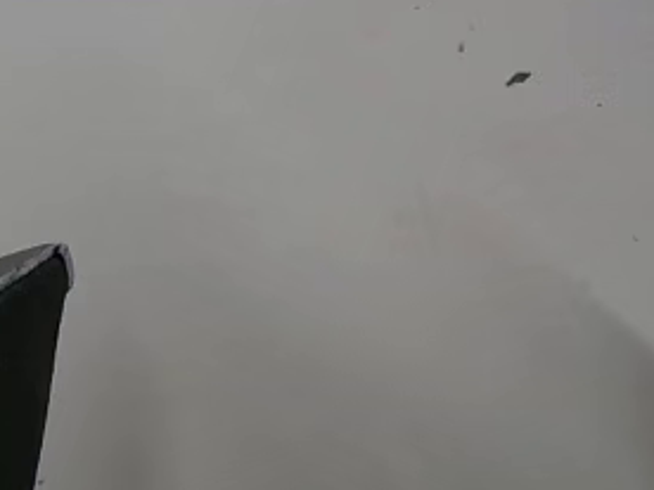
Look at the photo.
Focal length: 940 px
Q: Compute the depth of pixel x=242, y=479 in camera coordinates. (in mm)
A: 134 millimetres
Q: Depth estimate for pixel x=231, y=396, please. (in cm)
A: 14.1 centimetres
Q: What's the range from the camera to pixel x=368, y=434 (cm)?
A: 13.5 centimetres
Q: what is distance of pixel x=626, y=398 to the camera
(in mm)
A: 130 millimetres
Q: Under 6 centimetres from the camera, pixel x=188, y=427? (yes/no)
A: No
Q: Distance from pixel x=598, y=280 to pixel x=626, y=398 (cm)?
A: 2.0 centimetres
